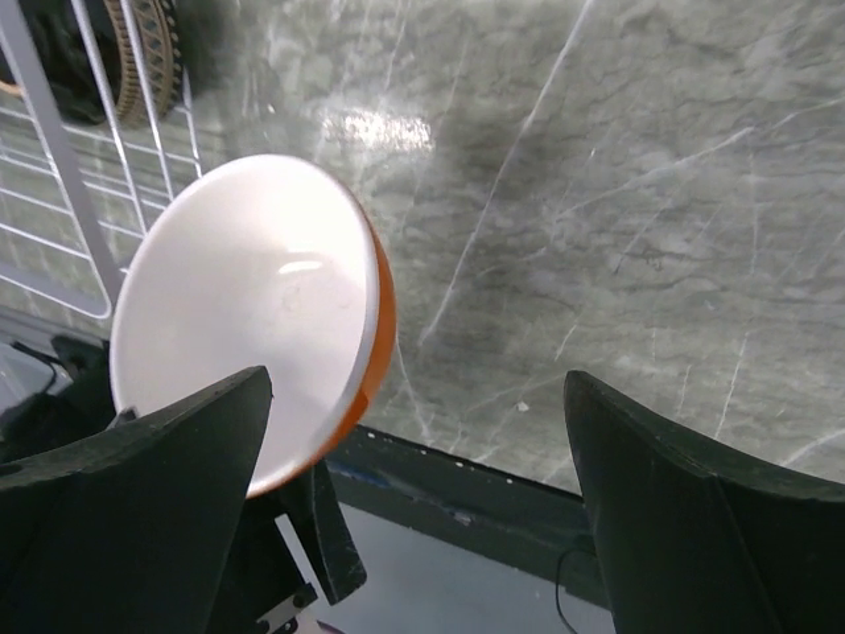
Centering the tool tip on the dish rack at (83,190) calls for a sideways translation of sixteen centimetres to the left.
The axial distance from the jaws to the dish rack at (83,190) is eleven centimetres.
